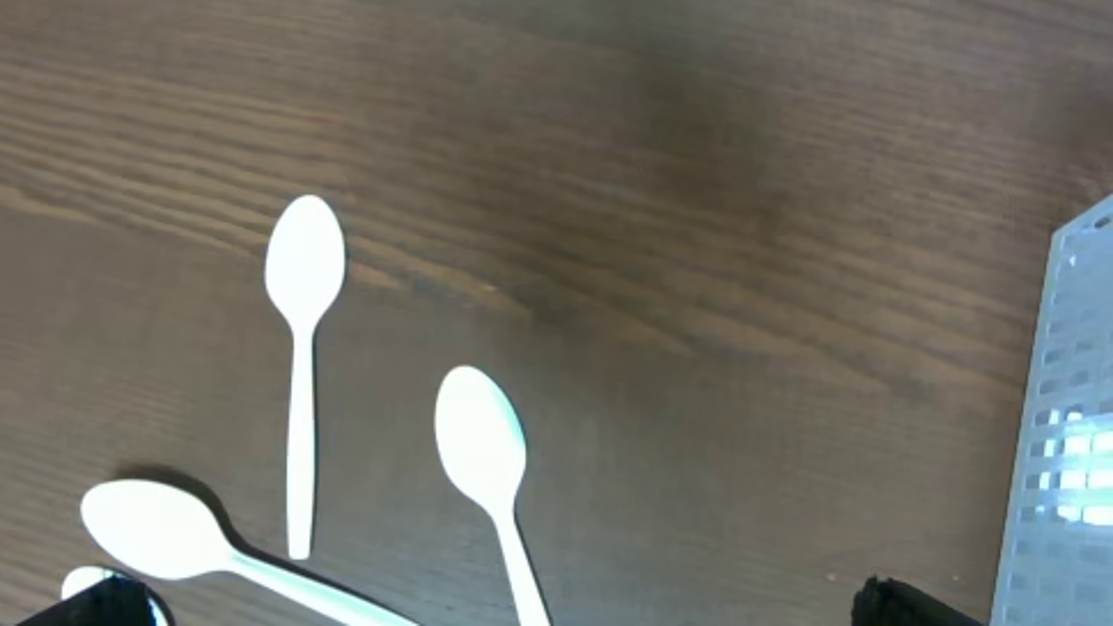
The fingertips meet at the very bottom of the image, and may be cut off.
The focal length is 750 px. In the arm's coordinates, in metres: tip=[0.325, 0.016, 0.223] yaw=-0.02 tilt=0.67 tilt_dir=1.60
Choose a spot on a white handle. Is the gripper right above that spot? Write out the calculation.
White handle: at (329, 599)
Where the gripper would land: (513, 546)
Offset right in the image ≈ -0.081 m
Offset up in the image ≈ -0.024 m
Image right, in the arm's axes = (cos(yaw), sin(yaw)) = (cos(-0.02), sin(-0.02)) = (1.000, -0.020)
Image up, in the arm's axes = (-sin(yaw), cos(yaw)) = (0.020, 1.000)
Move = offset right × image right + offset up × image up = -0.081 × (1.000, -0.020) + (-0.024) × (0.020, 1.000) = (-0.081, -0.022) m
Target = tip + move = (0.325, 0.016) + (-0.081, -0.022) = (0.244, -0.006) m
Length of the move = √((-0.081)² + (-0.022)²) = 0.084 m
Lined up (within 0.02 m)? 0.084 ≥ 0.02, so no
